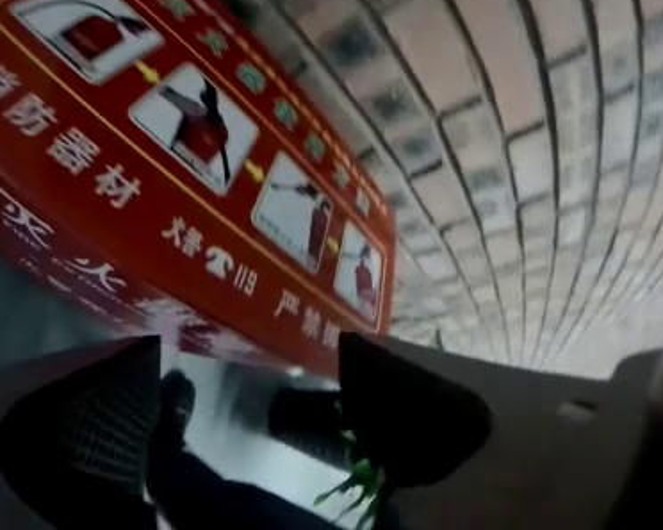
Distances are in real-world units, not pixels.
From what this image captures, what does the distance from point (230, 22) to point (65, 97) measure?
144mm

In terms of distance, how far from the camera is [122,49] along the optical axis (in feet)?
0.251

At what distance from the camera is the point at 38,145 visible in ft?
0.173

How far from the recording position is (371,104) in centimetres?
24.3

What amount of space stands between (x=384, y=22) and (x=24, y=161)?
0.850 feet

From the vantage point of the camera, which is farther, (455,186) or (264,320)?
(455,186)

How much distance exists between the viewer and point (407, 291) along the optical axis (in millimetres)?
635

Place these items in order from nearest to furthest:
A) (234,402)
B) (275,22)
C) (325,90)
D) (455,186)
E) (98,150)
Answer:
1. (98,150)
2. (275,22)
3. (325,90)
4. (455,186)
5. (234,402)

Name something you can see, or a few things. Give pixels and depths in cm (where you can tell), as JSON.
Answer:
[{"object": "brick wall", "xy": [544, 27]}, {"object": "red fire extinguisher box", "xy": [166, 145], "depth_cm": 9.9}]

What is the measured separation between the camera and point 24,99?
4.4 centimetres

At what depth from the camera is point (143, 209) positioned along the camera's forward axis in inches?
3.54

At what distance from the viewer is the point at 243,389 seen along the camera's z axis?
2.327 ft

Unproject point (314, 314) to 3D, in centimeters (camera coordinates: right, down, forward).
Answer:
(-1.0, 3.2, 17.4)

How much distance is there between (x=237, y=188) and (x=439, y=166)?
0.263 meters

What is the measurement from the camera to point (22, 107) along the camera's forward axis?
0.146 feet

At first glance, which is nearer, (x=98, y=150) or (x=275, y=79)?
(x=98, y=150)

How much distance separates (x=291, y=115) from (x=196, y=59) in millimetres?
81

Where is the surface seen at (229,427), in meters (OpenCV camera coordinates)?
(-0.252, 0.459, 0.672)
